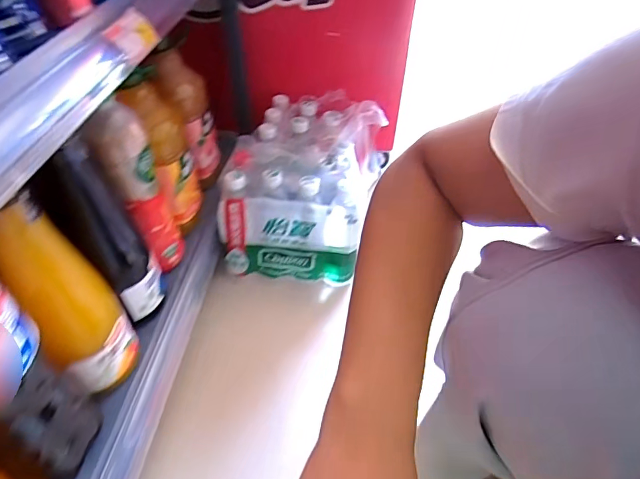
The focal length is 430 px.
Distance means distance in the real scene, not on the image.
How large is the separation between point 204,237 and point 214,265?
0.072m

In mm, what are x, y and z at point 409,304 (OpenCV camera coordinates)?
(64, 47, 319)

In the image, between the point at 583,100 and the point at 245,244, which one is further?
the point at 245,244

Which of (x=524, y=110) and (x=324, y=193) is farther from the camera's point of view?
(x=324, y=193)

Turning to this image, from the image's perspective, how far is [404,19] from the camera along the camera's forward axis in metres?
0.971

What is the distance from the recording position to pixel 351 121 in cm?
82.7

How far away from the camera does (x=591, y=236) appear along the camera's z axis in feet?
0.847

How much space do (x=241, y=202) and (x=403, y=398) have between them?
0.501m

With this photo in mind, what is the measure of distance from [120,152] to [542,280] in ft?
1.616

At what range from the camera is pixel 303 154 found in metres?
0.765

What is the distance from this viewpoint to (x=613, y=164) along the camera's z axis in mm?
216

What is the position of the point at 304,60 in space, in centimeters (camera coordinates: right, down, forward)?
(-3.6, -39.2, 92.3)

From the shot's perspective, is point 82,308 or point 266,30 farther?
point 266,30

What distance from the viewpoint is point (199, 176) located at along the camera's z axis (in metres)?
0.796

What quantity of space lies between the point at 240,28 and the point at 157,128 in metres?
0.383

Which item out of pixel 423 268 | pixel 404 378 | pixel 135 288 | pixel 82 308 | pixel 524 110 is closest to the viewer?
pixel 524 110

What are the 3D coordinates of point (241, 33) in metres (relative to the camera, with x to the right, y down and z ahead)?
(-0.167, -0.435, 0.883)

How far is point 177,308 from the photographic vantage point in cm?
71.6

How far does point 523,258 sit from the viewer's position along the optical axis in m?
0.273

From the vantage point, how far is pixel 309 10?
0.800 m

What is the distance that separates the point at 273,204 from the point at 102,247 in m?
0.279

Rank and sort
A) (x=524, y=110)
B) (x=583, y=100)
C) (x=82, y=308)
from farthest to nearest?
1. (x=82, y=308)
2. (x=524, y=110)
3. (x=583, y=100)

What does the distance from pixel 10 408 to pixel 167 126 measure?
1.402ft
